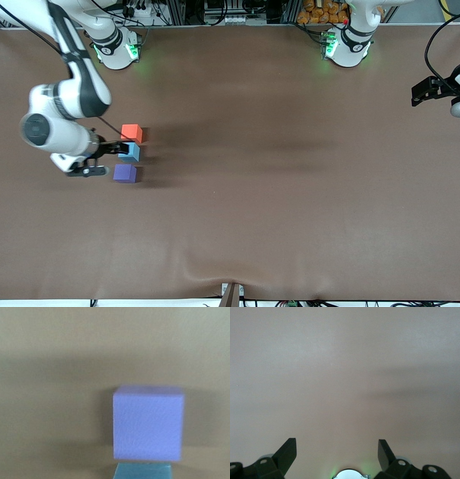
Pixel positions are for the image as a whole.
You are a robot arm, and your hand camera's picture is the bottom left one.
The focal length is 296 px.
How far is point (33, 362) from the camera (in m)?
0.298
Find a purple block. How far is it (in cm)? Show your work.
Position in the image: (148, 423)
Edge pixels: (112, 422), (182, 424)
Span in the image = sqrt((182 - 112)^2 + (424 - 422)^2) = 70 px
True span ≈ 5.8 cm
Depth = focal length * true span / span in the image = 296 * 5.8 / 70 = 24.5 cm
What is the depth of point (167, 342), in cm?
28.3
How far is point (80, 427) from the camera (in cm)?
31.7
